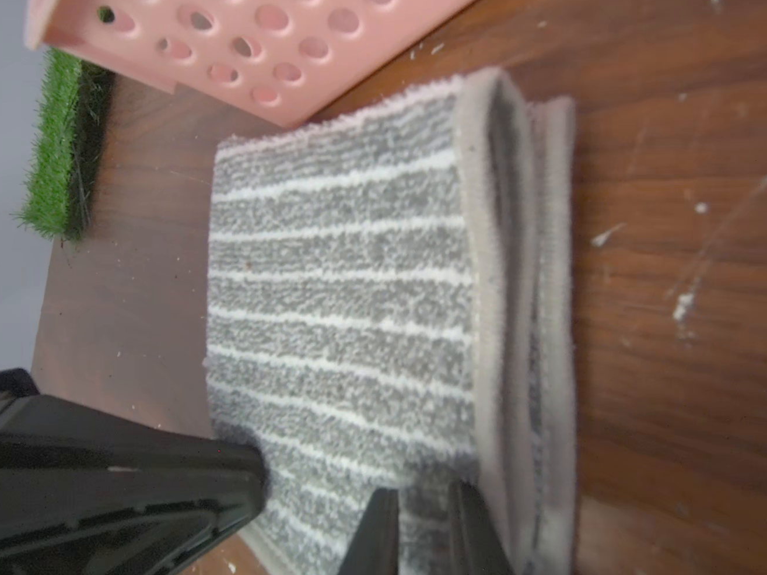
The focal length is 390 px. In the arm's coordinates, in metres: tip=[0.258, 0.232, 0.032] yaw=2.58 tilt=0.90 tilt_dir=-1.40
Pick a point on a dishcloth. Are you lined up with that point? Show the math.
Dishcloth: at (344, 295)
Where the gripper would land if lowered straight down: (412, 503)
Gap right in the picture ≈ -0.023 m
Gap up in the picture ≈ 0.049 m
Picture right, in the arm's axes = (cos(yaw), sin(yaw)) = (cos(2.58), sin(2.58)) = (-0.846, 0.533)
Picture up, in the arm's axes = (-sin(yaw), cos(yaw)) = (-0.533, -0.846)
Move = gap right * picture right + gap up * picture up = -0.023 * (-0.846, 0.533) + 0.049 * (-0.533, -0.846) = (-0.007, -0.054) m
Goal = tip + move = (0.258, 0.232) + (-0.007, -0.054) = (0.251, 0.178) m
Length of the move = sqrt((-0.007)^2 + (-0.054)^2) = 0.054 m
Lined up (within 0.02 m)? 0.054 >= 0.02, so no
